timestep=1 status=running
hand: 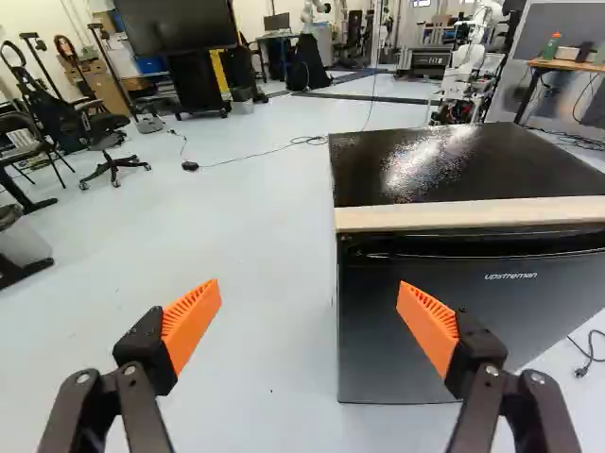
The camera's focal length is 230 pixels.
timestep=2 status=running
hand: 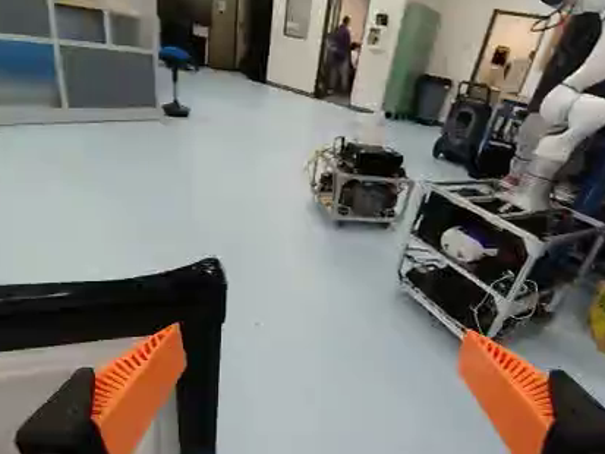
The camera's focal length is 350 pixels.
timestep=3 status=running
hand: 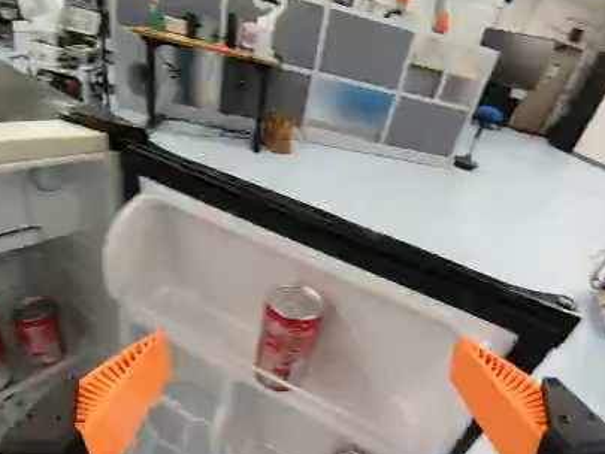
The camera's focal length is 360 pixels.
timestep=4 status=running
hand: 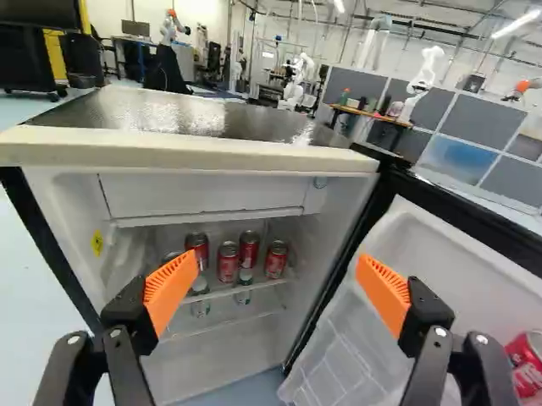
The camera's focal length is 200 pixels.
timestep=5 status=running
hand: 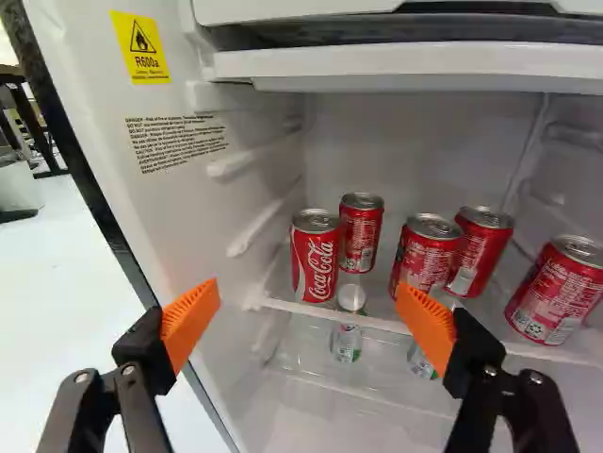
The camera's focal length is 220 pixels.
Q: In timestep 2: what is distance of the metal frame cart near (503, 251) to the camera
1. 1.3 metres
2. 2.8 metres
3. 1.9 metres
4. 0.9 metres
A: 1. 1.3 metres
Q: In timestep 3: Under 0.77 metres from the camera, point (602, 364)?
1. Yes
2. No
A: 2. No
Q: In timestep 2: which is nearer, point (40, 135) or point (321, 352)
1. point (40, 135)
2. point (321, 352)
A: 2. point (321, 352)
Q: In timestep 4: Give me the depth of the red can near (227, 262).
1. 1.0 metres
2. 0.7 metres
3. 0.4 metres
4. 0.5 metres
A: 4. 0.5 metres
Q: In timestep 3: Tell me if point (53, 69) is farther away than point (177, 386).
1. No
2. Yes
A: 2. Yes
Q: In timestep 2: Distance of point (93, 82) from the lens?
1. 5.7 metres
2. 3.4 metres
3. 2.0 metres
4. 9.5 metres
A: 2. 3.4 metres
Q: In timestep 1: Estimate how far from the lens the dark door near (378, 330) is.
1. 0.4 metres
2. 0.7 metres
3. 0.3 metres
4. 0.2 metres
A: 1. 0.4 metres
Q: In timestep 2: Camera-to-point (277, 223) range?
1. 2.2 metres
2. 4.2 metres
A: 1. 2.2 metres
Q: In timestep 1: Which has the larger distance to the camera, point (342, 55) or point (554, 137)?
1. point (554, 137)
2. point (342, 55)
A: 2. point (342, 55)
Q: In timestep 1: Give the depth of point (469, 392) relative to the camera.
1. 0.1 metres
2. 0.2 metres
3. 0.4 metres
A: 1. 0.1 metres
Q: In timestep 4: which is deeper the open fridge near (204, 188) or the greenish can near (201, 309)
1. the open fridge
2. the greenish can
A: 2. the greenish can
